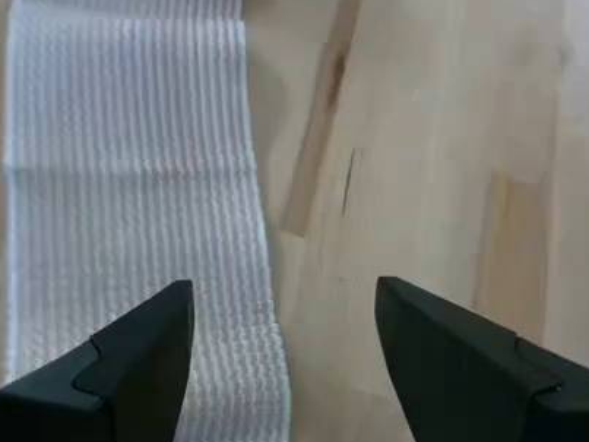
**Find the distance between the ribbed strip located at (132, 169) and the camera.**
Measured from the camera, the ribbed strip located at (132, 169) is 14.2 cm away.

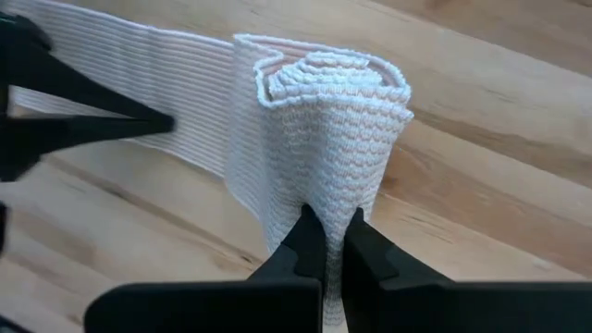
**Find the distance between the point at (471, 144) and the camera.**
Measured from the camera, the point at (471, 144) is 14.8 cm away.

